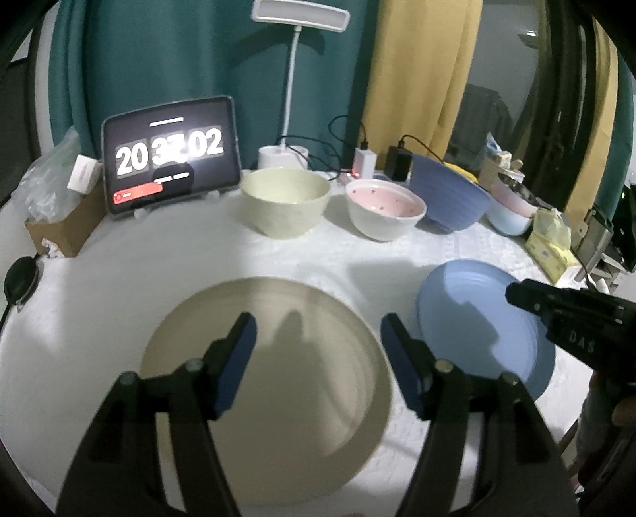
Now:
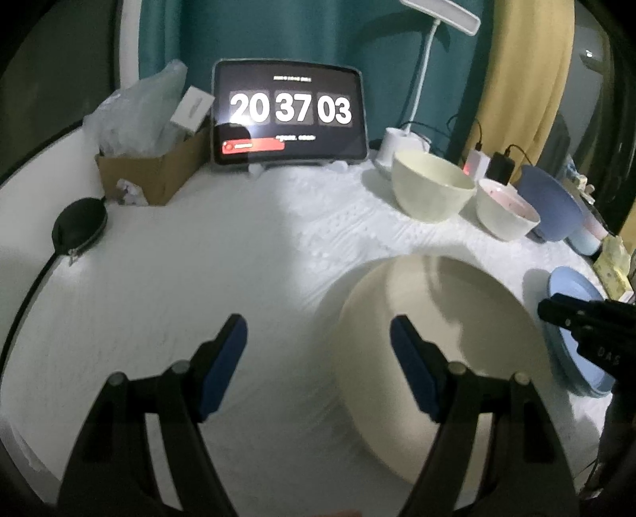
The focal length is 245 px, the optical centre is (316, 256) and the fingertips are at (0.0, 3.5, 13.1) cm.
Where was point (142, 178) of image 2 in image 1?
[56, 237]
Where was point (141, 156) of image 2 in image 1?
[52, 220]
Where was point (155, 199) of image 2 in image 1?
[67, 253]
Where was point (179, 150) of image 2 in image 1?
[79, 210]
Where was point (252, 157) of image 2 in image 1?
[138, 202]
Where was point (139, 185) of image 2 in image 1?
[55, 243]
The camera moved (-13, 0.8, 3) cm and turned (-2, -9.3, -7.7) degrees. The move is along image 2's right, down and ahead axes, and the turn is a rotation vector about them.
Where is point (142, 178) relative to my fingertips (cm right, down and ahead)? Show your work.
Match in image 1: (56, 237)
Lens distortion: too large to triangulate
Estimated depth ≈ 22.2 cm
Right of the camera ≈ -20.4 cm
Down from the camera ≈ -9.1 cm
From the fingertips = (right, down, depth) − fingertips = (-20.4, -9.1, 22.2) − (0.0, 3.5, 13.1) = (-20.4, -12.6, 9.1) cm
Between the fingers? no
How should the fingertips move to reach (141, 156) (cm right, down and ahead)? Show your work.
Match in image 1: (52, 220)
Lens distortion: too large to triangulate
Estimated depth ≈ 20.5 cm
Right of the camera ≈ -19.6 cm
Down from the camera ≈ -11.2 cm
From the fingertips = (right, down, depth) − fingertips = (-19.6, -11.2, 20.5) − (0.0, 3.5, 13.1) = (-19.6, -14.7, 7.4) cm
Between the fingers? no
